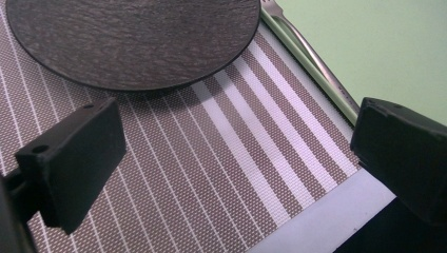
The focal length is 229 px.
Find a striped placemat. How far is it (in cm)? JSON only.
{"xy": [220, 174], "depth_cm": 16.4}
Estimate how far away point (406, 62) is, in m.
0.23
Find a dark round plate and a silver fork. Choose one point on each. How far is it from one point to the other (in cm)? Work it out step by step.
Dark round plate: pixel (132, 42), depth ≈ 19.4 cm
Silver fork: pixel (318, 61), depth ≈ 21.3 cm
Offset across the image ≈ 16.7 cm
Depth offset = 21.3 - 19.4 = 1.9 cm
Distance = √(offset across the image² + depth offset²) = √(16.7² + 1.9²) = 16.8 cm
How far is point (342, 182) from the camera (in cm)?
17.2
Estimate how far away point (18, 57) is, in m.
0.18
